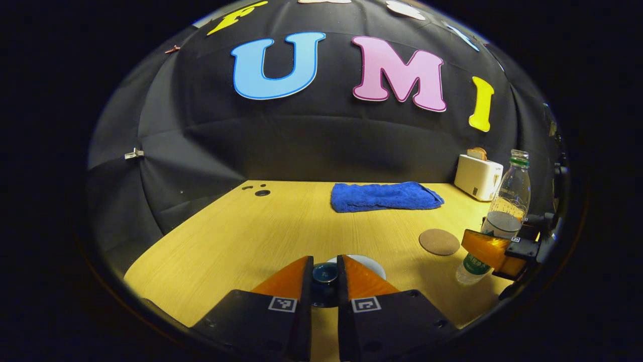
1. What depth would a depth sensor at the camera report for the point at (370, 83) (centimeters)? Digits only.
38.1
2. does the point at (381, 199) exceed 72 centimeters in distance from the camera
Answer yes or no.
no
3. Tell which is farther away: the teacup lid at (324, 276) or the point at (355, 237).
point at (355, 237)
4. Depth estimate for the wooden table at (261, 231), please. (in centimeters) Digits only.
31.5
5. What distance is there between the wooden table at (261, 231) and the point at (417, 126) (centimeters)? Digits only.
57.6
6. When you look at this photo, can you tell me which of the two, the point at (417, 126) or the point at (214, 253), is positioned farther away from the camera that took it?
point at (417, 126)
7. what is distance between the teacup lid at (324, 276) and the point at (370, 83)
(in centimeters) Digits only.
53.2
